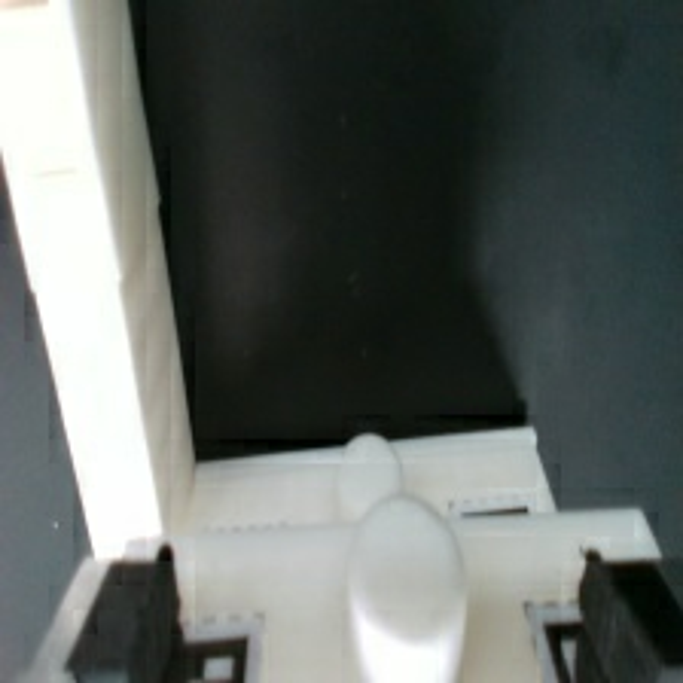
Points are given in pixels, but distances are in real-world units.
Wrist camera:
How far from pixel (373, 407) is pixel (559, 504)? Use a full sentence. Taking depth into account, pixel (559, 504) and pixel (373, 407) are 7.3 cm apart.
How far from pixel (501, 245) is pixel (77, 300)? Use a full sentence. Taking depth into account, pixel (77, 300) and pixel (501, 245) are 11.7 cm apart.
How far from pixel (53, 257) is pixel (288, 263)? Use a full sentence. Taking depth into account, pixel (288, 263) and pixel (53, 257) are 6.1 cm apart.
